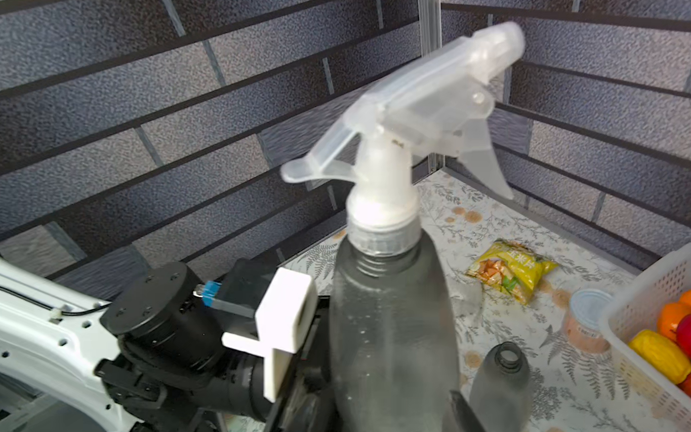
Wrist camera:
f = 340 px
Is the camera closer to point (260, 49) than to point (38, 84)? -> no
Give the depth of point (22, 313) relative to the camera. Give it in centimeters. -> about 30.2 cm
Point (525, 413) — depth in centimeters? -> about 41.4 cm
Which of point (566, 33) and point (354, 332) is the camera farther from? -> point (566, 33)
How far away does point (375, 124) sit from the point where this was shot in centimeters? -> about 12.6 cm
